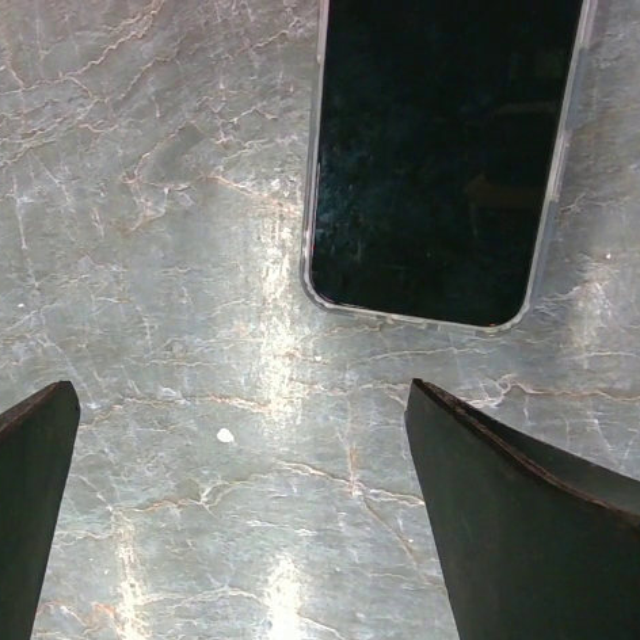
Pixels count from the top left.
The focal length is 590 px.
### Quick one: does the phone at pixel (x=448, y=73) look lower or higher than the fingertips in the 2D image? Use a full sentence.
The phone at pixel (x=448, y=73) is higher in the 2D image.

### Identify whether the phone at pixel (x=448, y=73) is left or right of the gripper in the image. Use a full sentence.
To line up with the phone at pixel (x=448, y=73), the gripper must shift right.

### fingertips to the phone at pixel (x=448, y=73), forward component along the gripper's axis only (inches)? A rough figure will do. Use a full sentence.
The axial distance from the jaws to the phone at pixel (x=448, y=73) is 3 in.

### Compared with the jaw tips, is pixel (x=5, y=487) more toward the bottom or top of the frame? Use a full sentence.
Pixel (x=5, y=487) is nearer the bottom of the frame than the jaw tips.

